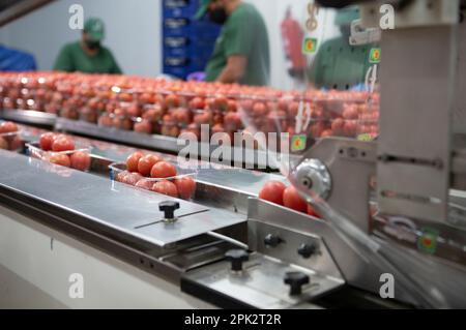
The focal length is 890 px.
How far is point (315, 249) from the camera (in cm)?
166.1
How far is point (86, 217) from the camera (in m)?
1.860
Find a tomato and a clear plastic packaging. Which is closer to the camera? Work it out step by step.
Tomato: pixel (272, 191), depth ≈ 180.7 cm
Clear plastic packaging: pixel (158, 184), depth ≈ 206.2 cm
Comparison: 180.7 < 206.2
Answer: tomato
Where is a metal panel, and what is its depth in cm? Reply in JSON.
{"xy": [416, 120], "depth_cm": 148.9}
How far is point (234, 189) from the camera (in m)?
2.056
